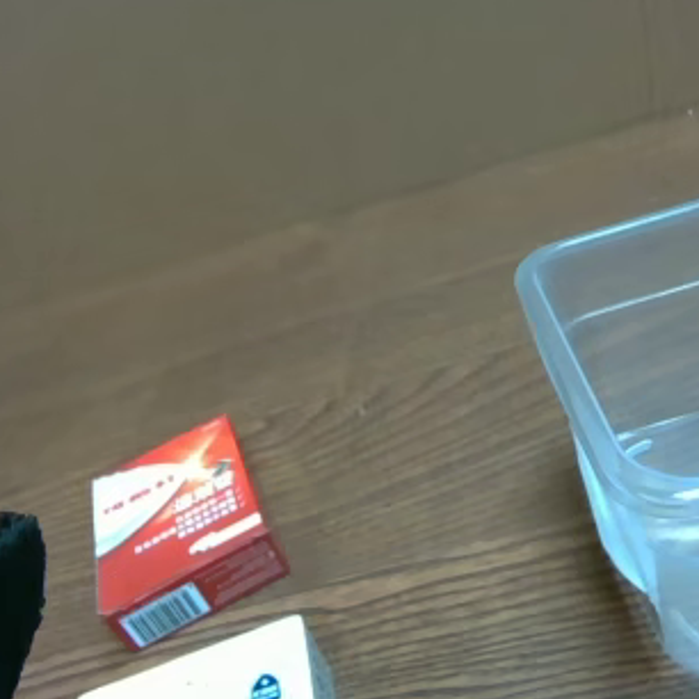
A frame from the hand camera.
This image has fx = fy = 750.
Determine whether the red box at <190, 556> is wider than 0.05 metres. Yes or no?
yes

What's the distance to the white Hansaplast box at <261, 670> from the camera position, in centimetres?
23.9

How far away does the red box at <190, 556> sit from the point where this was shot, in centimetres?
29.8

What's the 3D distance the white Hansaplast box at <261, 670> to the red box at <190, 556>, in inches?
2.8

